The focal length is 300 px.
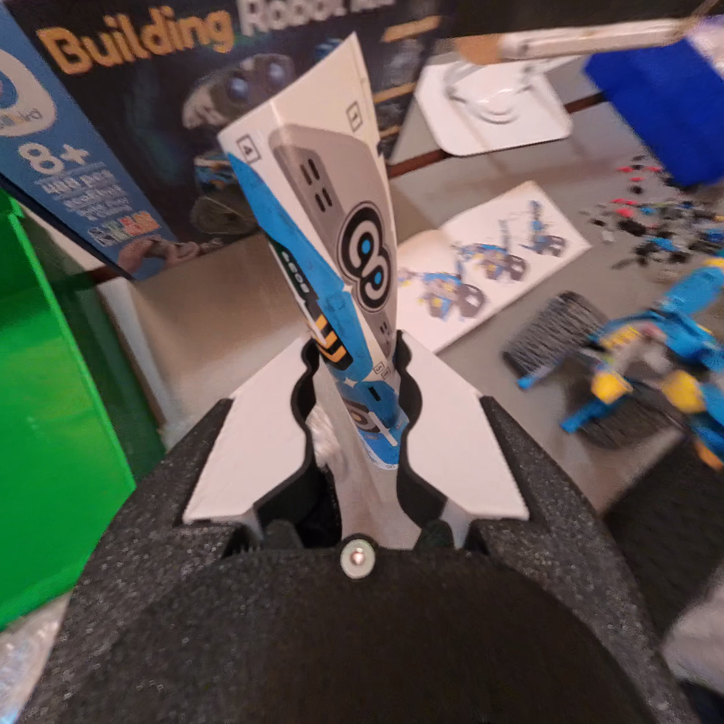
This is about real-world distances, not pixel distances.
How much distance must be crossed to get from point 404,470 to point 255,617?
1.58 inches

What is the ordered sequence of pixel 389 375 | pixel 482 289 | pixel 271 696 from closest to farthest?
1. pixel 271 696
2. pixel 389 375
3. pixel 482 289

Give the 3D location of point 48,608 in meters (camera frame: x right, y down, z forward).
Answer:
(-0.233, 0.183, 0.226)

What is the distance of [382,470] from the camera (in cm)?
31.3

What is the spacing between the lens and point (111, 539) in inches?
2.28

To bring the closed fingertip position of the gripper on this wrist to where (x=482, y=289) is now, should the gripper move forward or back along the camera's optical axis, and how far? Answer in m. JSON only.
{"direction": "forward", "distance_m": 0.224}

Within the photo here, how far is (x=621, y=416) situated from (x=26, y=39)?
0.489m

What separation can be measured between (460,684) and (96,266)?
17.17 inches

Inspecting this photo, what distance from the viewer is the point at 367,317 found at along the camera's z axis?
4.23 inches

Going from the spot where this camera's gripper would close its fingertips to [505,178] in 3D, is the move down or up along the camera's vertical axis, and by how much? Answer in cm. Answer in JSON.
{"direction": "up", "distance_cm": 24.5}

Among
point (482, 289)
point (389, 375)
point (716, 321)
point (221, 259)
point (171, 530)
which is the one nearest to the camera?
point (171, 530)

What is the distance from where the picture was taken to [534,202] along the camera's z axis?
425 mm

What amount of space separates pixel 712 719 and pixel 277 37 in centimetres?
62.4

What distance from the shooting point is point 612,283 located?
410mm

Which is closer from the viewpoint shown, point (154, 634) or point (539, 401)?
point (154, 634)

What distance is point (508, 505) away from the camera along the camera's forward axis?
0.210ft

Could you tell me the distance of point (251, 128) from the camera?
68 mm

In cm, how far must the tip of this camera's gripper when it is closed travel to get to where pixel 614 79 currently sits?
67.0

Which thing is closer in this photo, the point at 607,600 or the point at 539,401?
the point at 607,600

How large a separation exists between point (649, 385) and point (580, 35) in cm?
35.3

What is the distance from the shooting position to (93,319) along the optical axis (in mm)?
270

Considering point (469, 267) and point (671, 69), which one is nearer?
point (469, 267)

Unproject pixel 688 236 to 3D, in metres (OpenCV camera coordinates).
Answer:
(0.475, -0.182, 0.441)

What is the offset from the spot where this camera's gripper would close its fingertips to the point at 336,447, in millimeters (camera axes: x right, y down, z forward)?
(-23, 94, 131)

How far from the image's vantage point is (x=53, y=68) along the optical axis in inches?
5.93

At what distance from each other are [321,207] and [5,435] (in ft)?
1.257

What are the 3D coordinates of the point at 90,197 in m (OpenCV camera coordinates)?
(-0.195, -0.118, 0.219)
